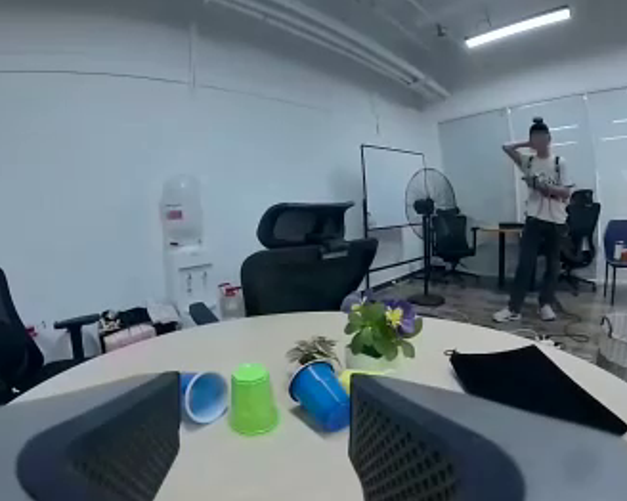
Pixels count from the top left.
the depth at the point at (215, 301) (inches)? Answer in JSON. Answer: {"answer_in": 75.7}
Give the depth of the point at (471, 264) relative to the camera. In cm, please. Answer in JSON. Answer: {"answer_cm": 409.5}
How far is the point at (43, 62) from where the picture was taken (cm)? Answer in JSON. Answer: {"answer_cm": 117.9}
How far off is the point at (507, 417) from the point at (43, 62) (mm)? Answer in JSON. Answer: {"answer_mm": 2507}
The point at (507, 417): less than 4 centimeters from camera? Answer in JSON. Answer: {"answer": false}
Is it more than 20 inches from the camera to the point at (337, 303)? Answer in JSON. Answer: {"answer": true}
